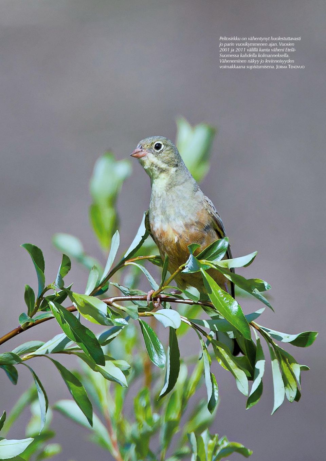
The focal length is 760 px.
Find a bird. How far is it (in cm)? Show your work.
Position in the image: (180, 213)
Edges: (152, 136), (234, 353)
Apparent size = sqrt((234 - 152)**2 + (353 - 136)**2) = 232 px
True size ~ 14.8 cm
Depth = focal length * true size / apparent size = 760 * 14.8 / 232 = 48.5 cm
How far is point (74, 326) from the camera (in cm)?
31.0
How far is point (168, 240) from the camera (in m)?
0.458
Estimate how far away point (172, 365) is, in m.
0.337
